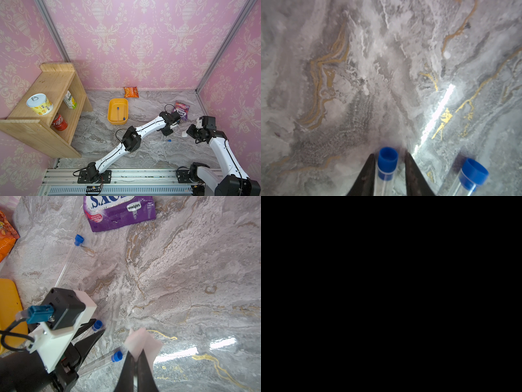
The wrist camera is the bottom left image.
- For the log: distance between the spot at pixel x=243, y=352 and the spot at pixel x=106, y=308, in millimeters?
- About 223mm
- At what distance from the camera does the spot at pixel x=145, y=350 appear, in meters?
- About 0.093m
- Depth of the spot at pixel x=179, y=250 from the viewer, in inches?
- About 6.4in
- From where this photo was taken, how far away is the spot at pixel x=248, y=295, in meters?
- About 0.131m
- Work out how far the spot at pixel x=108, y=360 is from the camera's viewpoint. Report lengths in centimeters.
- About 24.0cm
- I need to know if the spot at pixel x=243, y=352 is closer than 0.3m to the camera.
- Yes
